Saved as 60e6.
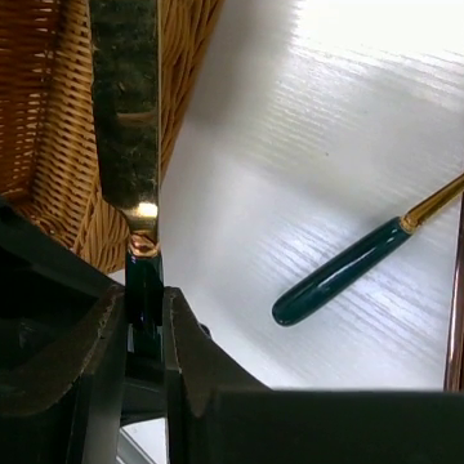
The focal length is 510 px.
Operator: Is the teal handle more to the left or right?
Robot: right
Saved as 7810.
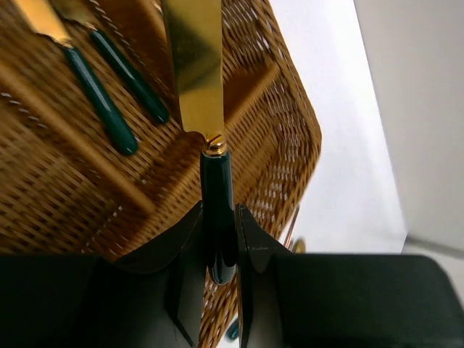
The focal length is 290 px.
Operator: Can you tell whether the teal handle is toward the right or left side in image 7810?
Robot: left
